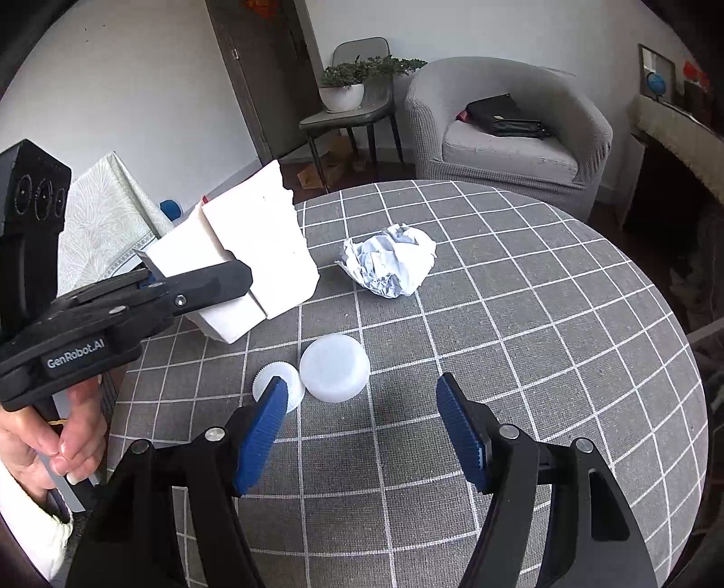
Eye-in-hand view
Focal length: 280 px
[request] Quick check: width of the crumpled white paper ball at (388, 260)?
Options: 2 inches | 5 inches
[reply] 2 inches
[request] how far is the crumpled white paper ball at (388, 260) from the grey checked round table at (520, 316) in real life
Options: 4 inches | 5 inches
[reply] 4 inches
